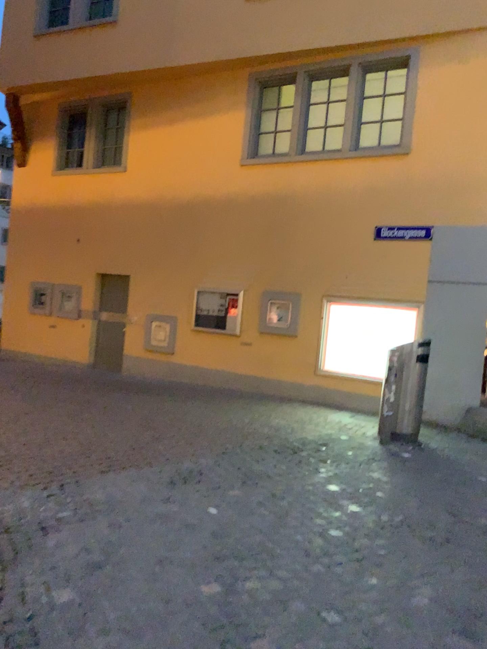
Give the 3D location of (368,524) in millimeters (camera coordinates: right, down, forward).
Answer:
(832, 1379, 3588)

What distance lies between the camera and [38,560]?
2.72 metres

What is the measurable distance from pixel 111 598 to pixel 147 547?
535mm

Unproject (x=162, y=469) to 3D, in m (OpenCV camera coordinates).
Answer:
(-0.65, 1.24, 4.40)

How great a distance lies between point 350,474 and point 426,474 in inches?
31.5

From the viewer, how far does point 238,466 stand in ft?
15.2

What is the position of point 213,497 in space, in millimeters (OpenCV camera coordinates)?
(-212, 1289, 3873)

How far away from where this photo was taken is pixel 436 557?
3.18 meters

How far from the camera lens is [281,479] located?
14.5 feet

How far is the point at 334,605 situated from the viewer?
253 cm

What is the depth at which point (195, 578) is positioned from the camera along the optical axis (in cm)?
267

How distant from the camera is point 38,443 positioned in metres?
4.77

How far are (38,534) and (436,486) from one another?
3.23 metres

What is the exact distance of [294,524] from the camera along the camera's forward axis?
3.47m

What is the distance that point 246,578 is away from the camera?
2.70 m
